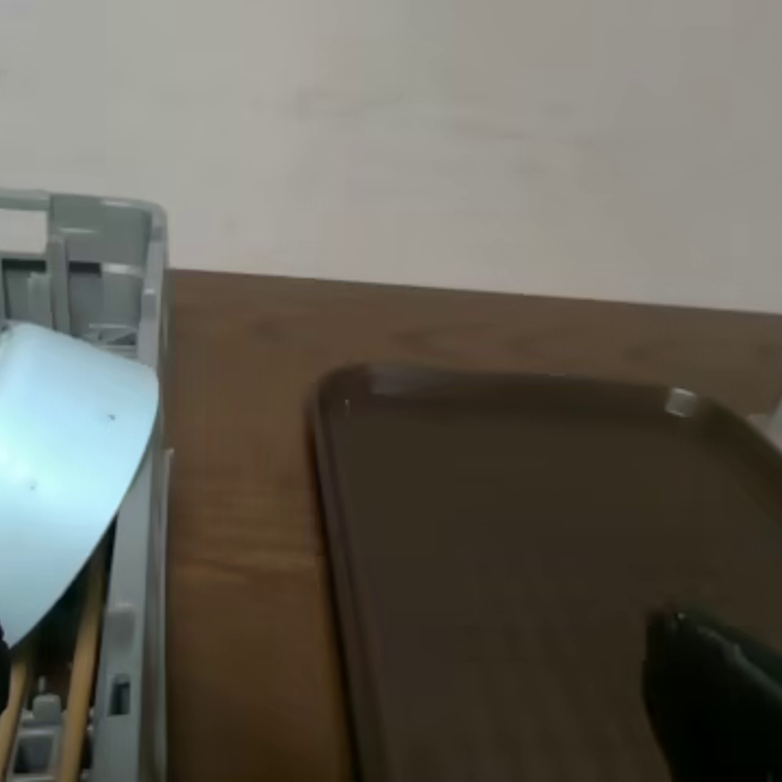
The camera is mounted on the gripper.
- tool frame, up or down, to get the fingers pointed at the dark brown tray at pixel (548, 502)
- Down
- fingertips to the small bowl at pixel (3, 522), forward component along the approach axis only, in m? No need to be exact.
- 0.09 m
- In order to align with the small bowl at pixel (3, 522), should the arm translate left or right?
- Left
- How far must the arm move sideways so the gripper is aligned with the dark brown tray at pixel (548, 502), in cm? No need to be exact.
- Right by 13 cm
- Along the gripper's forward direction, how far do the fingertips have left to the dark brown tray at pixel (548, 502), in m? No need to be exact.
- 0.26 m
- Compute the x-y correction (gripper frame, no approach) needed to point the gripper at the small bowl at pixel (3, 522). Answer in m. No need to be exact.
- Left by 0.09 m, down by 0.04 m
